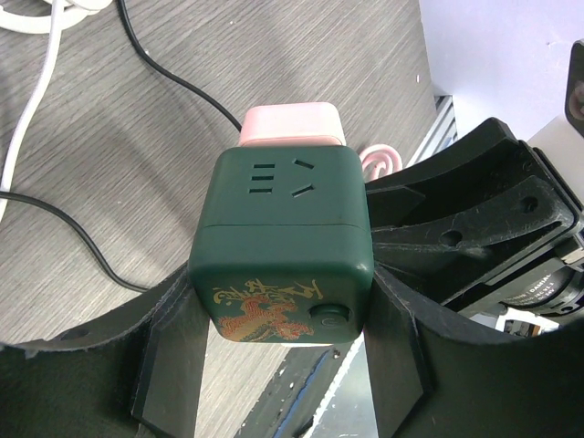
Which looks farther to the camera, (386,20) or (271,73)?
(386,20)

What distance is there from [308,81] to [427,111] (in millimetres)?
276

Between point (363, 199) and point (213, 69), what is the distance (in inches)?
7.10

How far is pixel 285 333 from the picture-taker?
0.128 metres

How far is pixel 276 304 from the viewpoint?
0.112 metres

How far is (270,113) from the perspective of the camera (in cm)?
14.9

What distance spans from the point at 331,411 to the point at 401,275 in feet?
1.119

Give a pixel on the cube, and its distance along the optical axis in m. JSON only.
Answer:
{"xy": [278, 247], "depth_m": 0.103}

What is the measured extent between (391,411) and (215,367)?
0.232m

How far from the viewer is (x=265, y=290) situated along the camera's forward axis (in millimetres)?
107

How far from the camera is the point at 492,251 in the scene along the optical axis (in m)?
0.160

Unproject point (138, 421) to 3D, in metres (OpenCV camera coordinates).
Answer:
(-0.032, 0.041, 0.073)

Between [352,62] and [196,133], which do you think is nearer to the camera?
[196,133]

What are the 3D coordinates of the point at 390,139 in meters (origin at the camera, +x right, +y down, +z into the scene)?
(0.124, -0.104, 0.456)

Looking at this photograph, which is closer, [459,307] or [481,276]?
[481,276]

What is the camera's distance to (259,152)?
0.132m

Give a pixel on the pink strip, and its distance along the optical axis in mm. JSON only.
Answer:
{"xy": [292, 126], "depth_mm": 143}

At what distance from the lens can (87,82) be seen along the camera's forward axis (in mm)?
192

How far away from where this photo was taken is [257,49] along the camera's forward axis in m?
0.275
